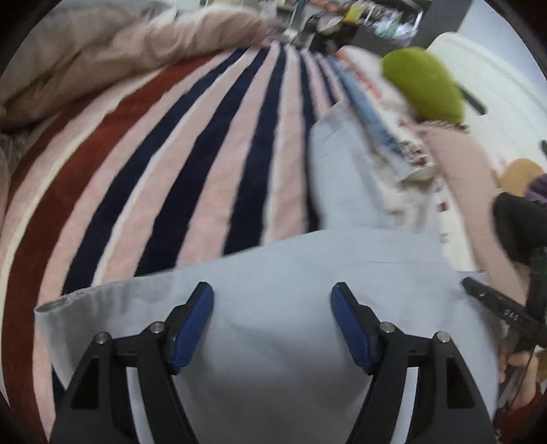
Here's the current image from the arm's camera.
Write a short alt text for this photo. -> Black gripper fingers above a pale grey cloth lying on a striped cover.
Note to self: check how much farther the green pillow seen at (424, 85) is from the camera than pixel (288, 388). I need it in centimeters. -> 31 centimetres
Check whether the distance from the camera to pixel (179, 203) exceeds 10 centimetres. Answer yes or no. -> yes
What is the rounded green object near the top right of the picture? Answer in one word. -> Pillow
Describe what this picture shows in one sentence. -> A pale grey cloth lies over a cover with dark blue, brown and pinkish stripes, with black gripper fingers in front and a blurry, cluttered background that includes a green pillow.
